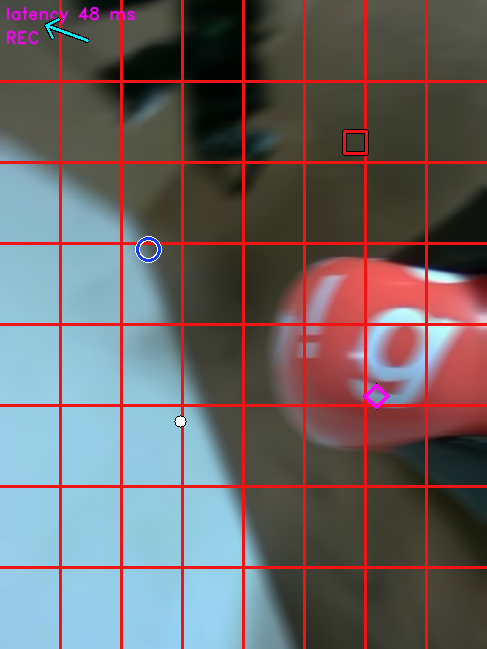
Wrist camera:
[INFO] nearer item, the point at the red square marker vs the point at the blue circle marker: The point at the red square marker
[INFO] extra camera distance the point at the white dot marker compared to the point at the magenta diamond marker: 0.483 meters
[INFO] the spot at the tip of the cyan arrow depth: 0.674 meters
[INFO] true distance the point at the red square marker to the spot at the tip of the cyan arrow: 0.481 meters
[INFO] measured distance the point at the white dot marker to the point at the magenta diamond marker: 0.507 meters
